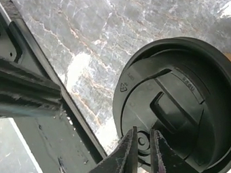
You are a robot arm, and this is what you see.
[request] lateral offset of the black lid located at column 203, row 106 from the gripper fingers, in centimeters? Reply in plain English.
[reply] The TCP must translate sideways to align with the black lid located at column 203, row 106, by 2.9 centimeters right.
